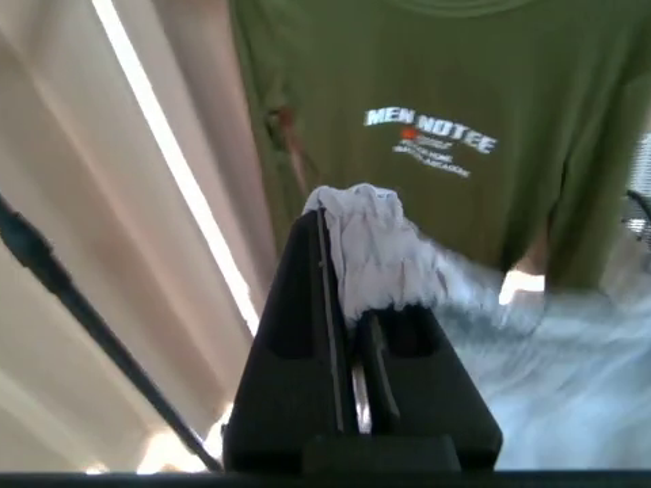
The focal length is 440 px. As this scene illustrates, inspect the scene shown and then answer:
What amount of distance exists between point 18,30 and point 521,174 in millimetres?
551

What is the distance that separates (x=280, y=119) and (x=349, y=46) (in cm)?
14.9

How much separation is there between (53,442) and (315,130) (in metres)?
0.81

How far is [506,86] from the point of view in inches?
16.20

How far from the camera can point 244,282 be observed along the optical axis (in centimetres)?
76.9

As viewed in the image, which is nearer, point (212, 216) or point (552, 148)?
point (552, 148)

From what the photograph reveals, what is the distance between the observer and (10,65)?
473 millimetres

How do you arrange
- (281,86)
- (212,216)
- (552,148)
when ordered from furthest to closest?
(212,216)
(281,86)
(552,148)

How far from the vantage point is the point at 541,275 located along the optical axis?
22.50 inches

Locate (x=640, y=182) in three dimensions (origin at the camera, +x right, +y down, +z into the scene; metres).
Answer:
(0.657, -0.129, 0.957)

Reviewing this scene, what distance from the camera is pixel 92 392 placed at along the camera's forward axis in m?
0.81

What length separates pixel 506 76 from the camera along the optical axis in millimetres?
406

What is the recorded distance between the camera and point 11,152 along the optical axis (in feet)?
1.66

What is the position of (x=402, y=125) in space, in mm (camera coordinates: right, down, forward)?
(84, -133, 501)

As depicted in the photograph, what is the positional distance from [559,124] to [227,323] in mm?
625

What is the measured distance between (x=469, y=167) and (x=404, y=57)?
136 millimetres

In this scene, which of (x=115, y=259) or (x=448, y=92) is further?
(x=115, y=259)

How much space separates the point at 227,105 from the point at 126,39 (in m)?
0.14

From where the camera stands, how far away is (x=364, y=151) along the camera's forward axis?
1.787ft

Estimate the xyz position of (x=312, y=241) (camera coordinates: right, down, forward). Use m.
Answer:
(-0.003, -0.001, 0.105)

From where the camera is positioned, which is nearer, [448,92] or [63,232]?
[448,92]

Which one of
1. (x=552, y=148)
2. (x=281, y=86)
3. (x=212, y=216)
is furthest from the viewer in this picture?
(x=212, y=216)

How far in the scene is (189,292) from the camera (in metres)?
0.77
